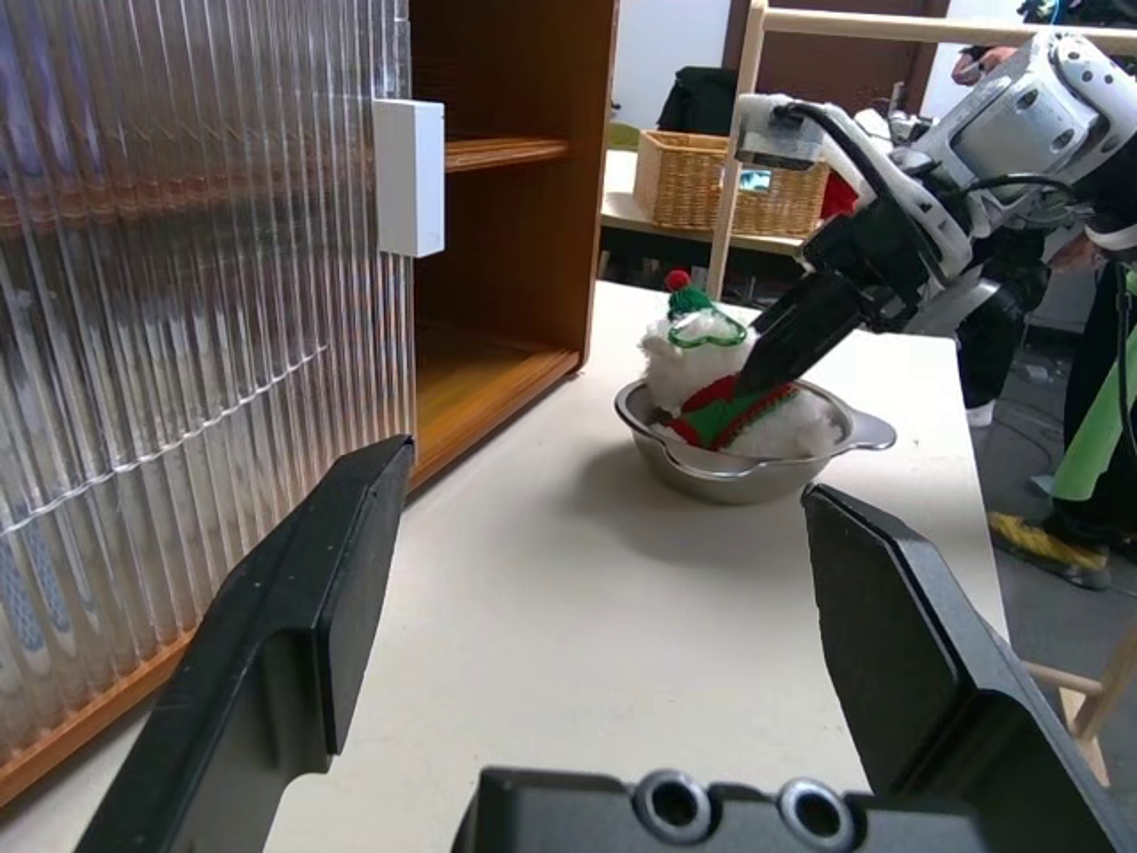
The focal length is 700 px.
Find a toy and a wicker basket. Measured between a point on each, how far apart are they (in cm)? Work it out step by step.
Toy: at (697, 350), depth ≈ 36.3 cm
Wicker basket: at (677, 191), depth ≈ 105.6 cm
Gap in the image plane ≈ 33.6 cm
Depth gap = 105.6 - 36.3 = 69.3 cm
Distance = √(gap in the image plane² + depth gap²) = √(33.6² + 69.3²) = 77.0 cm
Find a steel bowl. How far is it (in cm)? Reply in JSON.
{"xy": [720, 478], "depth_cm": 34.9}
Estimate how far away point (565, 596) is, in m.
0.30
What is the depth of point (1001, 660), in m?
0.07
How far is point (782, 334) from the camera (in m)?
0.34
